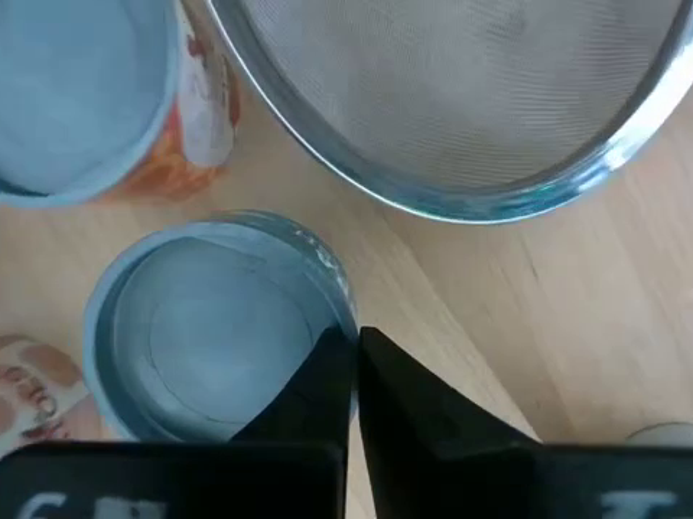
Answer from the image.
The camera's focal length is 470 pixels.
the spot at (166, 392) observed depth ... 111 millimetres.
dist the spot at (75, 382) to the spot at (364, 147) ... 127 millimetres.
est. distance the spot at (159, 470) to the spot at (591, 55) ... 193 millimetres.
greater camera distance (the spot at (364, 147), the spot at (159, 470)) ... The spot at (364, 147).
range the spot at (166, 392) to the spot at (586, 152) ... 151 millimetres.
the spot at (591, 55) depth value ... 173 millimetres.
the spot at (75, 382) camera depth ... 151 millimetres.
